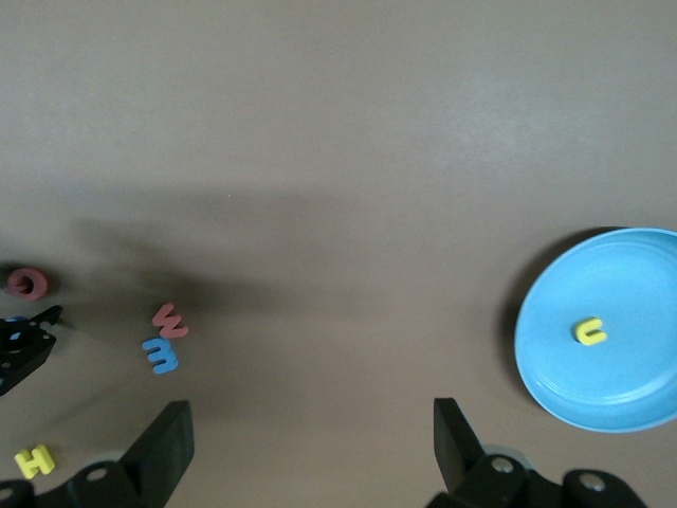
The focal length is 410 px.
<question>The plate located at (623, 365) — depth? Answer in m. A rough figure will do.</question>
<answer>Around 0.39 m</answer>
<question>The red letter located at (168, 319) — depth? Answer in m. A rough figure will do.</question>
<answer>Around 0.40 m</answer>
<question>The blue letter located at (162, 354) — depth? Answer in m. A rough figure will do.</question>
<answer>Around 0.41 m</answer>
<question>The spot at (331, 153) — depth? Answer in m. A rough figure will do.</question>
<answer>Around 0.37 m</answer>
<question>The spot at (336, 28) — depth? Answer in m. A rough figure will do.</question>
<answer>Around 0.34 m</answer>
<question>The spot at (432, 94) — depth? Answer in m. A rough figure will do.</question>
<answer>Around 0.35 m</answer>
